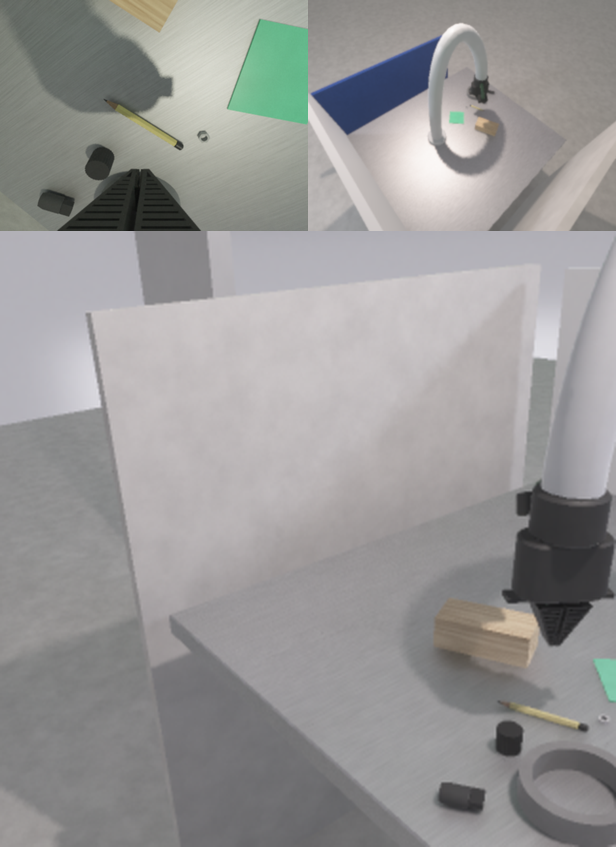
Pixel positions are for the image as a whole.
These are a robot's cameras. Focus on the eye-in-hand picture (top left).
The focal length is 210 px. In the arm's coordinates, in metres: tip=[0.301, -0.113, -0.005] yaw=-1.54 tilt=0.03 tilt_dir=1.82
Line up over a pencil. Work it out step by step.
Pencil: at (145, 125)
Going straight down, the gripper lands at: (149, 117)
Gap right in the picture ≈ -0.002 m
Gap up in the picture ≈ -0.004 m
Picture right, in the arm's axes = (cos(yaw), sin(yaw)) = (cos(-1.54), sin(-1.54)) = (0.031, -1.000)
Picture up, in the arm's axes = (-sin(yaw), cos(yaw)) = (1.000, 0.031)
Move = gap right × picture right + gap up × picture up = -0.002 × (0.031, -1.000) + (-0.004) × (1.000, 0.031) = (-0.004, 0.002) m
Target = tip + move = (0.301, -0.113) + (-0.004, 0.002) = (0.297, -0.111) m
Length of the move = √((-0.004)² + 0.002²) = 0.004 m
Lined up already (within 0.02 m)? 0.004 < 0.02, so yes
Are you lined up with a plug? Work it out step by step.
Plug: at (55, 204)
Going straight down, the gripper lands at: (149, 117)
Gap right in the picture ≈ -0.107 m
Gap up in the picture ≈ -0.101 m
Picture right, in the arm's axes = (cos(yaw), sin(yaw)) = (cos(-1.54), sin(-1.54)) = (0.031, -1.000)
Picture up, in the arm's axes = (-sin(yaw), cos(yaw)) = (1.000, 0.031)
Move = gap right × picture right + gap up × picture up = -0.107 × (0.031, -1.000) + (-0.101) × (1.000, 0.031) = (-0.104, 0.104) m
Target = tip + move = (0.301, -0.113) + (-0.104, 0.104) = (0.197, -0.009) m
Length of the move = √((-0.104)² + 0.104²) = 0.147 m
Lined up (within 0.02 m)? 0.147 ≥ 0.02, so no
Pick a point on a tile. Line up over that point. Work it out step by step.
Tile: at (274, 74)
Going straight down, the gripper lands at: (149, 117)
Gap right in the picture ≈ 0.107 m
Gap up in the picture ≈ 0.042 m
Picture right, in the arm's axes = (cos(yaw), sin(yaw)) = (cos(-1.54), sin(-1.54)) = (0.031, -1.000)
Picture up, in the arm's axes = (-sin(yaw), cos(yaw)) = (1.000, 0.031)
Move = gap right × picture right + gap up × picture up = 0.107 × (0.031, -1.000) + 0.042 × (1.000, 0.031) = (0.045, -0.106) m
Target = tip + move = (0.301, -0.113) + (0.045, -0.106) = (0.346, -0.219) m
Length of the move = √(0.045² + (-0.106)²) = 0.115 m
Lined up already (within 0.02 m)? 0.115 ≥ 0.02, so no
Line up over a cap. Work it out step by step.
Cap: at (100, 163)
Going straight down, the gripper lands at: (149, 117)
Gap right in the picture ≈ -0.046 m
Gap up in the picture ≈ -0.037 m
Picture right, in the arm's axes = (cos(yaw), sin(yaw)) = (cos(-1.54), sin(-1.54)) = (0.031, -1.000)
Picture up, in the arm's axes = (-sin(yaw), cos(yaw)) = (1.000, 0.031)
Move = gap right × picture right + gap up × picture up = -0.046 × (0.031, -1.000) + (-0.037) × (1.000, 0.031) = (-0.038, 0.045) m
Target = tip + move = (0.301, -0.113) + (-0.038, 0.045) = (0.263, -0.068) m
Length of the move = √((-0.038)² + 0.045²) = 0.059 m
Lined up already (within 0.02 m)? 0.059 ≥ 0.02, so no
